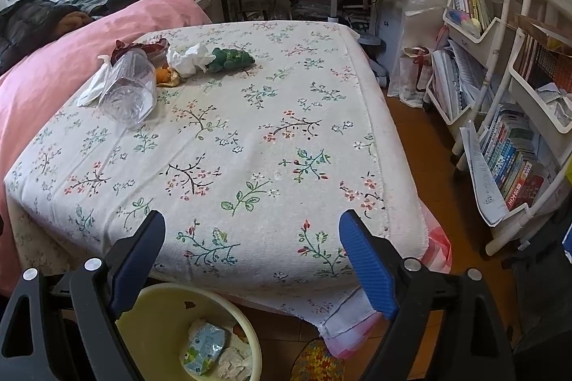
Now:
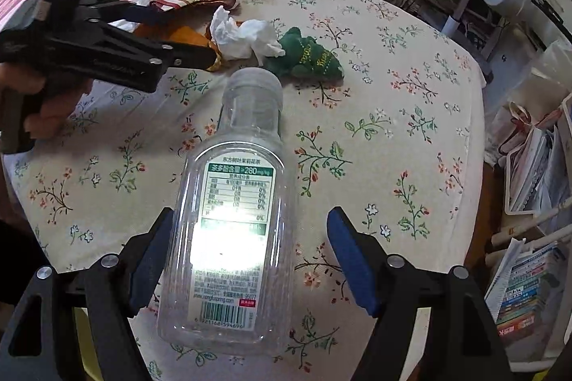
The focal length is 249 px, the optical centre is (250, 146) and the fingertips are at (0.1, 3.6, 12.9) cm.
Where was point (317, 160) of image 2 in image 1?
[258, 95]
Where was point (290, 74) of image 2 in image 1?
[223, 68]
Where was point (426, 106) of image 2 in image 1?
[312, 55]
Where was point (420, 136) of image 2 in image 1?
[314, 67]
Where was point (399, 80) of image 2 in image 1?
[290, 52]
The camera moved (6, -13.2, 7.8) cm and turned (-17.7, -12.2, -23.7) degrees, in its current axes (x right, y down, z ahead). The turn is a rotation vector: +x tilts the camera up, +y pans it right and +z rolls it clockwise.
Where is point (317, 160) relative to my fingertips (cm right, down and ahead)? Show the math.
In image 1: (258, 95)
Lens distortion: small
With the camera's turn undone = (258, 95) rotated by (17.7, 12.2, 23.7) degrees = (356, 26)
Shift in y = 26 - 160 = -134 px
Pixels from centre = 26 - 146 = -120 px
Depth = (focal length * move down - pixels from centre * move ahead) / shift = (249 * (-13.2) - (-120) * 7.8) / (-134) = (-3286.8 - (-936)) / (-134) = -2350.8 / (-134) = 17.5 cm
Right of the camera = (x - centre x) * depth / focal length = (317 - 250) * 17.5 / 249 = 4.7 cm
Down from the camera = (y - centre y) * depth / focal length = (160 - 146) * 17.5 / 249 = 1.0 cm
From the fingertips = (right, down, depth) - fingertips = (4.7, 1.0, 17.5) - (0.1, 3.6, 12.9) = (4.6, -2.6, 4.6) cm
Between the fingers? no
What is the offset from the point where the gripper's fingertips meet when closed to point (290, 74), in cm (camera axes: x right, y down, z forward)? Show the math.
In image 1: (223, 68)
Lens distortion: small
With the camera's turn undone = (223, 68) rotated by (17.7, 12.2, 23.7) degrees = (333, -22)
Shift in y = -22 - 74 = -96 px
Pixels from centre = -22 - 146 = -168 px
Depth = (focal length * move down - pixels from centre * move ahead) / shift = (249 * (-13.2) - (-168) * 7.8) / (-96) = (-3286.8 - (-1310.4)) / (-96) = -1976.4 / (-96) = 20.6 cm
Right of the camera ≈ 3.4 cm
Down from the camera ≈ -6.2 cm
From the fingertips = (right, down, depth) - fingertips = (3.4, -6.2, 20.6) - (0.1, 3.6, 12.9) = (3.3, -9.8, 7.7) cm
Between the fingers? no
